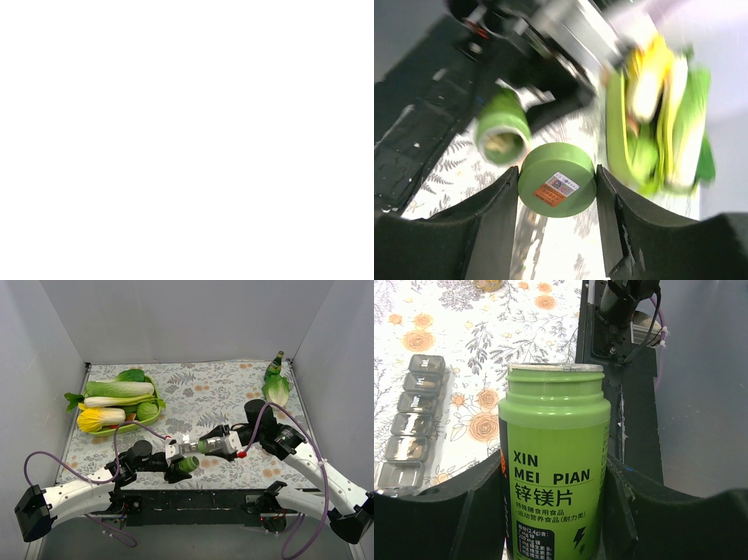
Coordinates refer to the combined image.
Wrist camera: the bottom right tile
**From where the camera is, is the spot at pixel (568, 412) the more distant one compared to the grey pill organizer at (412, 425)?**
Nope

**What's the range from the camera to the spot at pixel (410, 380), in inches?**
11.0 inches

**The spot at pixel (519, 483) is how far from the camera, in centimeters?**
9.0 centimeters

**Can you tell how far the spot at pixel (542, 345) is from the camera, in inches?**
14.4 inches

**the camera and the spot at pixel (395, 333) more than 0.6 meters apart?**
Nope

